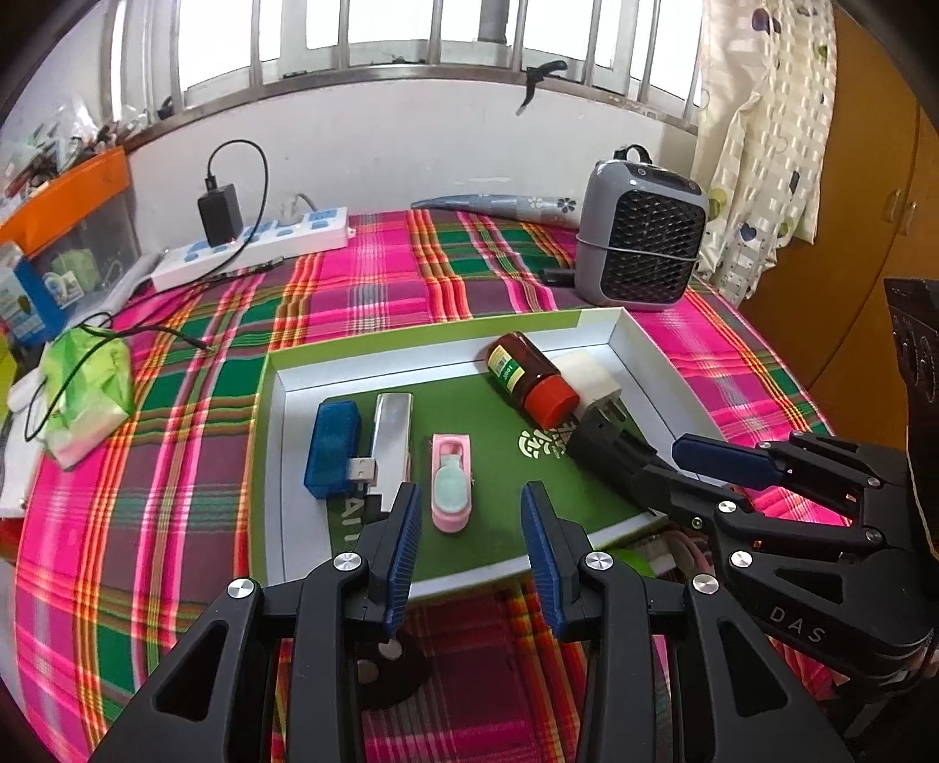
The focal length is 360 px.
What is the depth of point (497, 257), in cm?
35.1
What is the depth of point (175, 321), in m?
0.264
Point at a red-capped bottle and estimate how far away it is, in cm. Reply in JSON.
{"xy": [520, 367], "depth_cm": 19.8}
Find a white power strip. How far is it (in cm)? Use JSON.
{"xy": [321, 231], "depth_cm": 33.3}
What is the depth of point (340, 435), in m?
0.175
